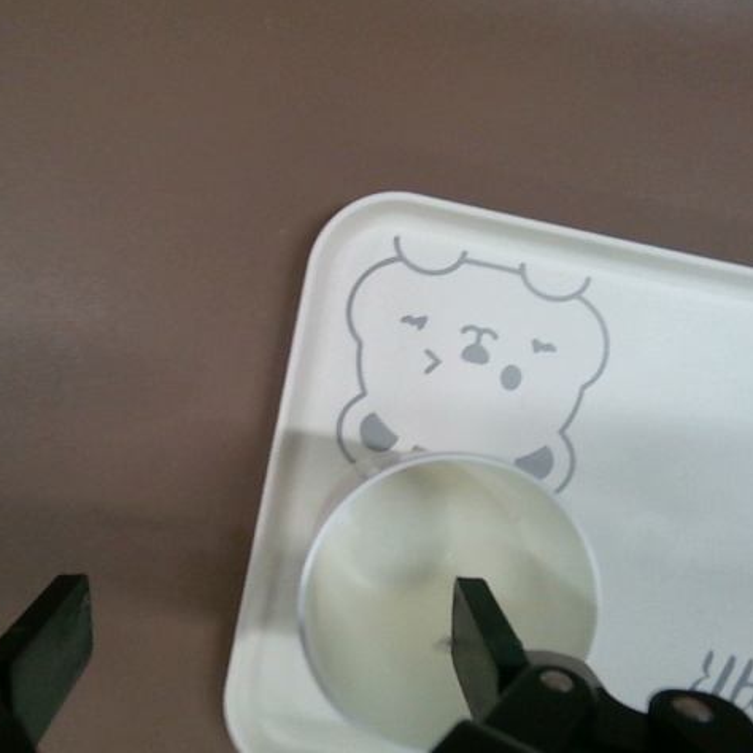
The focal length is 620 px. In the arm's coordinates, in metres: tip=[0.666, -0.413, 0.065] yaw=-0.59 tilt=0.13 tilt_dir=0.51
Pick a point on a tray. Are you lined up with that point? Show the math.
Tray: pixel (642, 380)
Where the gripper would land: (272, 551)
Error right in the image ≈ 0.148 m
Error up in the image ≈ 0.062 m
Image right, in the arm's axes = (cos(yaw), sin(yaw)) = (cos(-0.59), sin(-0.59)) = (0.831, -0.556)
Image up, in the arm's axes = (-sin(yaw), cos(yaw)) = (0.556, 0.831)
Move = error right × image right + error up × image up = 0.148 × (0.831, -0.556) + 0.062 × (0.556, 0.831) = (0.157, -0.031) m
Goal = tip + move = (0.666, -0.413) + (0.157, -0.031) = (0.823, -0.444) m
Length of the move = √(0.157² + (-0.031)²) = 0.160 m
Lined up (within 0.02 m)? 0.160 ≥ 0.02, so no
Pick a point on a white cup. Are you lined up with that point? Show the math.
White cup: pixel (437, 518)
Where the gripper would land: (272, 551)
Error right in the image ≈ 0.062 m
Error up in the image ≈ 0.010 m
Image right, in the arm's axes = (cos(yaw), sin(yaw)) = (cos(-0.59), sin(-0.59)) = (0.831, -0.556)
Image up, in the arm's axes = (-sin(yaw), cos(yaw)) = (0.556, 0.831)
Move = error right × image right + error up × image up = 0.062 × (0.831, -0.556) + 0.010 × (0.556, 0.831) = (0.057, -0.026) m
Goal = tip + move = (0.666, -0.413) + (0.057, -0.026) = (0.723, -0.439) m
Length of the move = √(0.057² + (-0.026)²) = 0.063 m
Lined up (within 0.02 m)? 0.063 ≥ 0.02, so no
